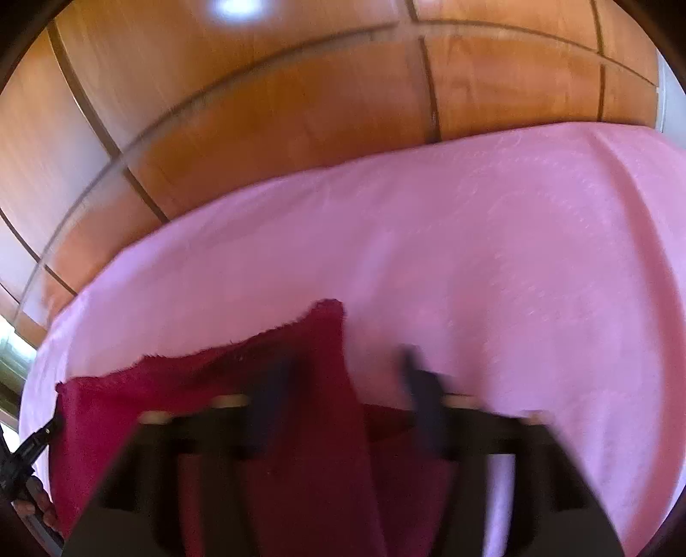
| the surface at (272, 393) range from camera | 3.4 inches |
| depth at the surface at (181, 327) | 7.2 inches |
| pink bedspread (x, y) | (515, 257) |
